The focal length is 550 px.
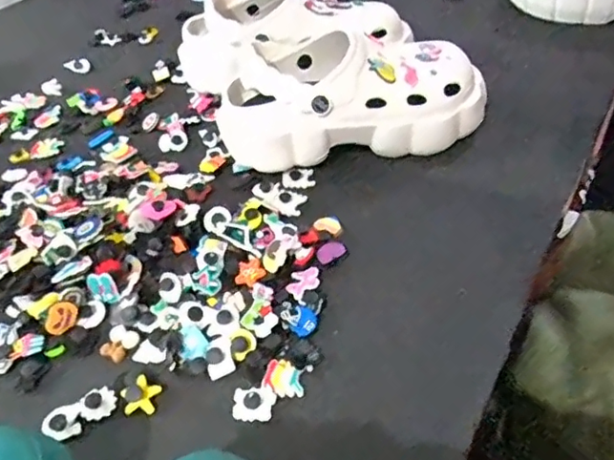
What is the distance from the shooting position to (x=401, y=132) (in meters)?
0.519

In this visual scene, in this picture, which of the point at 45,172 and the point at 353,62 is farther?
the point at 45,172

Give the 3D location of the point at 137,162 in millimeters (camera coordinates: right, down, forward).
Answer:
(-176, -70, 576)

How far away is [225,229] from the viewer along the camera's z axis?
46.8 centimetres

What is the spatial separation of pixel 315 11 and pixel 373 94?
0.180 m

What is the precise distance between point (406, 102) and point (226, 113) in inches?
6.71

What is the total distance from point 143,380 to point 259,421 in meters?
0.085

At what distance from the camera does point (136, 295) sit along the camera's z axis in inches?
17.02

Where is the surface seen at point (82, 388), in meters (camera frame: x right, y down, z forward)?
(-0.158, 0.112, 0.391)

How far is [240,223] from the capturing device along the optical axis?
18.88 inches

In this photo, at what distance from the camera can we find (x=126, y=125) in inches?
25.30

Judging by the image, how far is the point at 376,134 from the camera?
1.707ft

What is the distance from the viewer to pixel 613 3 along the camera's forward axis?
2.433 feet

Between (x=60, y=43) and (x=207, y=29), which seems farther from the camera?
(x=60, y=43)

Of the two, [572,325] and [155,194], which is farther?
[572,325]

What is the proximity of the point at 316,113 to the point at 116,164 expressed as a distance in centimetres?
22.5

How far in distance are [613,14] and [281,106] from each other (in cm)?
53.6

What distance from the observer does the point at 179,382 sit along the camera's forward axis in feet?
1.270

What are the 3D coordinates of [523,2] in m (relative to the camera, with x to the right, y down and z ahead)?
(0.309, -0.324, 0.785)

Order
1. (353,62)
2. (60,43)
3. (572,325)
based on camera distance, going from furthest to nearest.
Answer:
(60,43) → (572,325) → (353,62)

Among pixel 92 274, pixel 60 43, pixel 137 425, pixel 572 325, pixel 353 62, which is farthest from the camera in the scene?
pixel 60 43

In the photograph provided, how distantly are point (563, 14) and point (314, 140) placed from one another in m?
0.460

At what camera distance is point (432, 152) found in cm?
55.0
